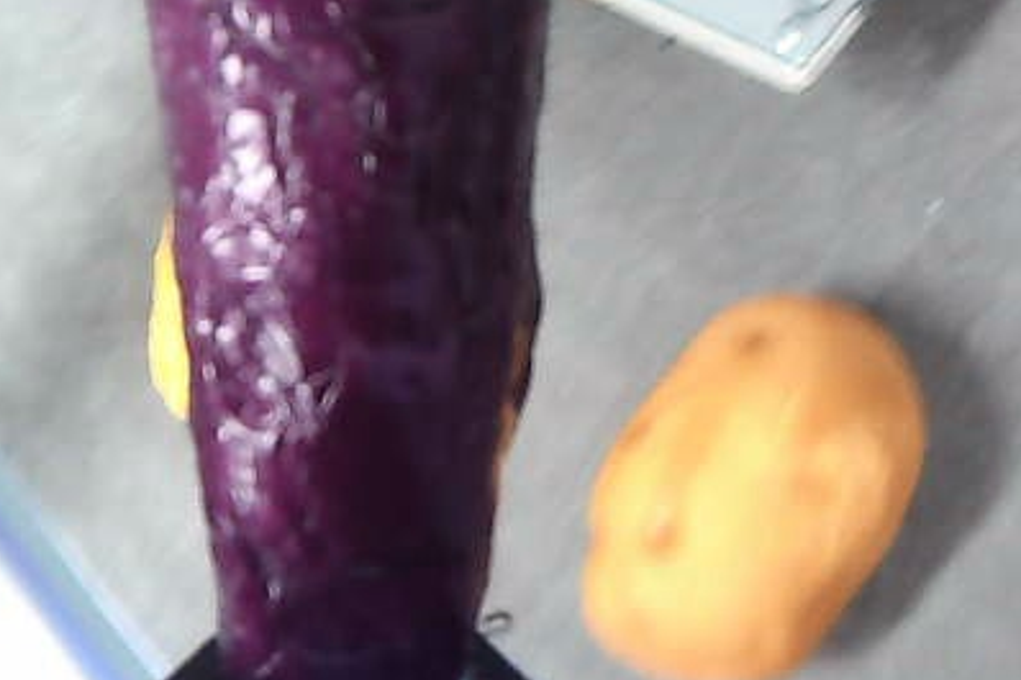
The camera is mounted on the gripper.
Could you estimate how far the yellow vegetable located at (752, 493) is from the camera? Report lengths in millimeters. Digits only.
245

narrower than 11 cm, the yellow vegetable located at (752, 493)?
yes

